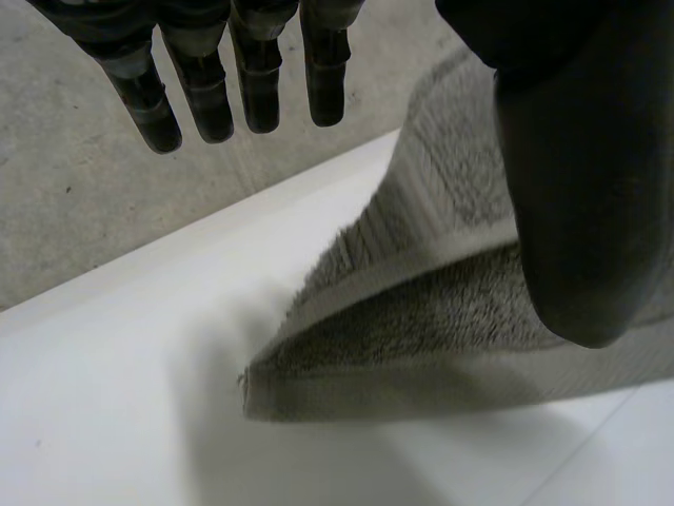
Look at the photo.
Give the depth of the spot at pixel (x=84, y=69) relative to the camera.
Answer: Roughly 482 millimetres.
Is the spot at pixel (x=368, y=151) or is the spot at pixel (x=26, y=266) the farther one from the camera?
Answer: The spot at pixel (x=368, y=151) is further away.
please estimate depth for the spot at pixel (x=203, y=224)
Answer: Roughly 541 millimetres from the viewpoint.
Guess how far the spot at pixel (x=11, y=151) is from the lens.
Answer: 465 millimetres, roughly.
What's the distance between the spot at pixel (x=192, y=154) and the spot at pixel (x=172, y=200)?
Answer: Roughly 68 millimetres.
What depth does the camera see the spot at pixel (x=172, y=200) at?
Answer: Roughly 556 millimetres.
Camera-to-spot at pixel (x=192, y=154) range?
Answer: 556 millimetres from the camera.
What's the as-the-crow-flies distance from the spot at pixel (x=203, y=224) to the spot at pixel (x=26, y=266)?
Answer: Roughly 211 millimetres in a straight line.
